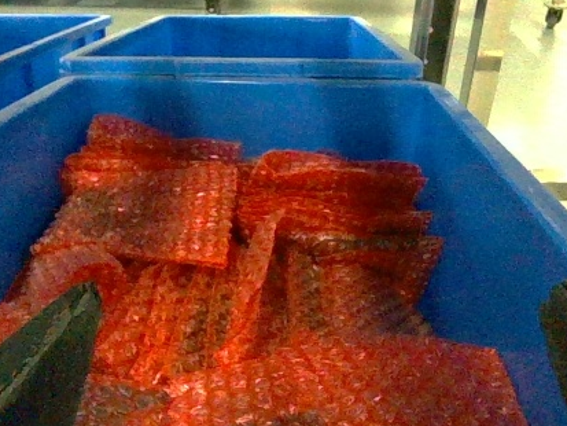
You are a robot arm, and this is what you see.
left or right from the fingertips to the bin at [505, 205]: Right.
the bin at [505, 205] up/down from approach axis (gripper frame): Down 9cm.
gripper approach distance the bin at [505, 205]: 17cm.
